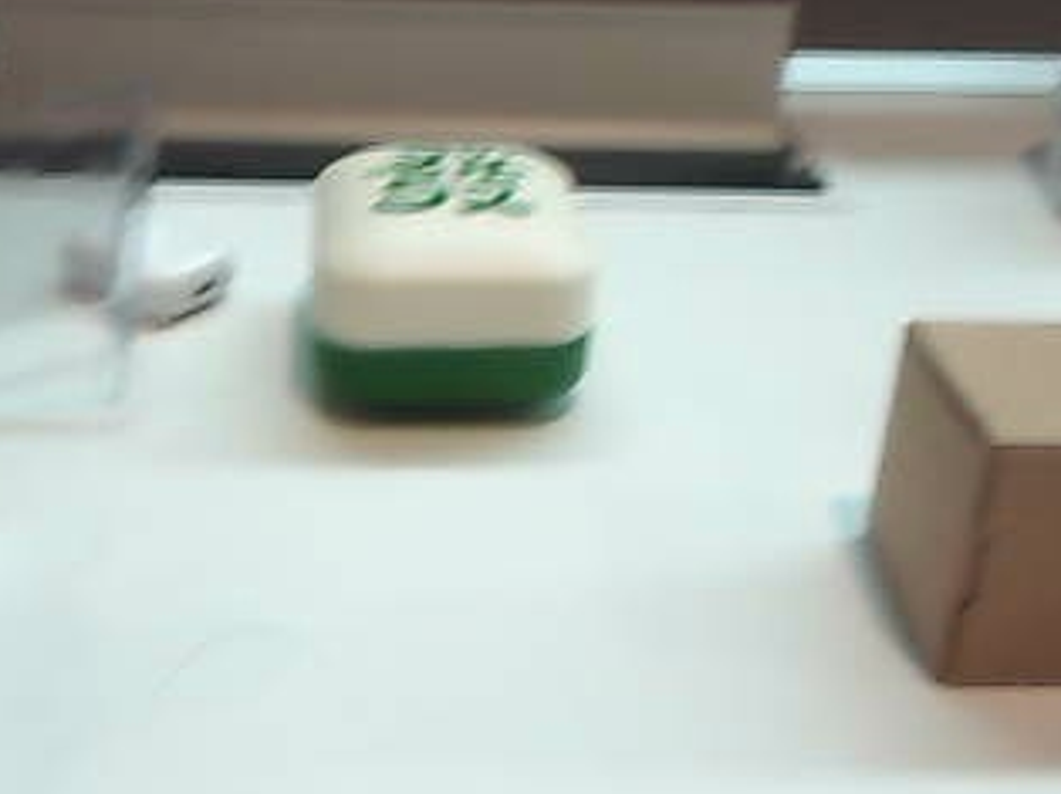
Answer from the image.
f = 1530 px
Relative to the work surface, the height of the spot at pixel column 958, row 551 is 4 cm.
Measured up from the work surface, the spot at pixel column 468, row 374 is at 2 cm.
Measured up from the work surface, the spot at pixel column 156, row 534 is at 0 cm.
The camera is 25 cm above the work surface.
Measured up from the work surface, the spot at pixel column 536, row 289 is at 5 cm.
